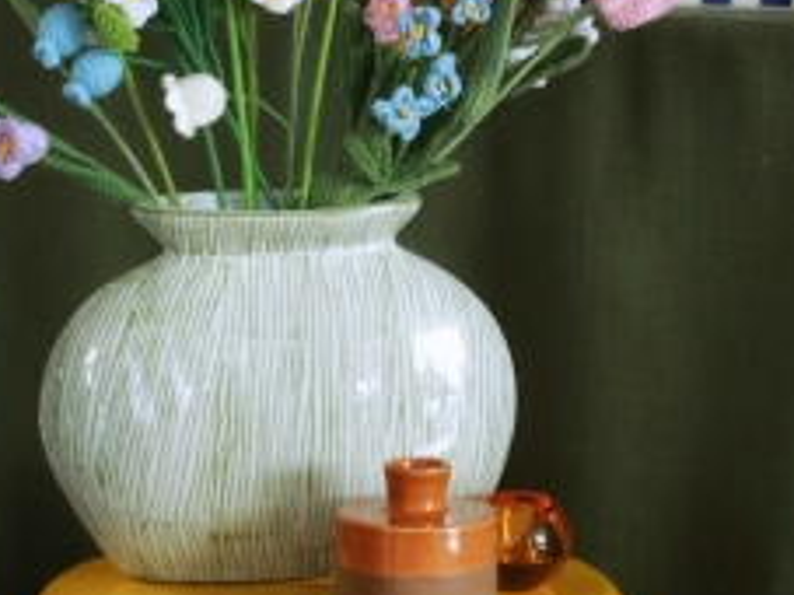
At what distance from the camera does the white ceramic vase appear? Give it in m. Approximately 1.97 m.
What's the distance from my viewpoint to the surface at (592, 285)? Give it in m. Approximately 2.19 m.
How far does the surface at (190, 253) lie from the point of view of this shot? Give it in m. Approximately 2.02 m.
